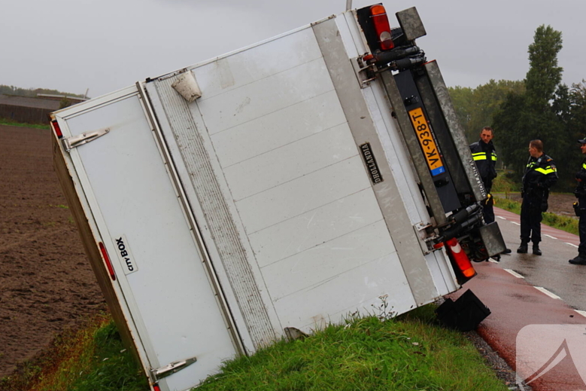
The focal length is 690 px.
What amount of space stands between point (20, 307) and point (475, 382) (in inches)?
287

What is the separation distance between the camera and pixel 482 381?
473cm

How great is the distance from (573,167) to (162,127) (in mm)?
54935

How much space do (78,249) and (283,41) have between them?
9.95m

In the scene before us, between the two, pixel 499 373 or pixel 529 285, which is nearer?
pixel 499 373

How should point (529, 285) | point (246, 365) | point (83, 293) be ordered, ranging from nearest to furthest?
1. point (246, 365)
2. point (529, 285)
3. point (83, 293)

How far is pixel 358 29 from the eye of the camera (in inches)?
223

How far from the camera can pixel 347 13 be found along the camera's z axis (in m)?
5.66

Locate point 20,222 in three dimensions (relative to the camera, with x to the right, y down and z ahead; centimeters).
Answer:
(-646, 64, 1638)

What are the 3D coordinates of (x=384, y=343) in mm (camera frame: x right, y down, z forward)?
(696, 1116, 5194)

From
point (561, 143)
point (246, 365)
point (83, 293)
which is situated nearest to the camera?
point (246, 365)

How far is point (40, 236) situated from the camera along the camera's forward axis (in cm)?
1504

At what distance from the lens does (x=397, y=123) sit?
18.7 feet

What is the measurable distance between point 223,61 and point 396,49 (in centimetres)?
145

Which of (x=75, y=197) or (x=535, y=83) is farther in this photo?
(x=535, y=83)

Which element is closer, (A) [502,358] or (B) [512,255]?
(A) [502,358]

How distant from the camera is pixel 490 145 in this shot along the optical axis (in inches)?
431

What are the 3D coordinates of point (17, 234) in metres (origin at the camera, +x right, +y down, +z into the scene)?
(-5.93, 0.84, 14.87)

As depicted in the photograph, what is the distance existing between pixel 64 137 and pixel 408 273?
296 cm

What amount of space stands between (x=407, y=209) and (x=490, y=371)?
1419 millimetres

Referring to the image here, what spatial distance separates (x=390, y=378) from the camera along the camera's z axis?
4540mm

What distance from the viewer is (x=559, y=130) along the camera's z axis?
193 ft

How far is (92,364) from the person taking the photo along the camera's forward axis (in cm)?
729
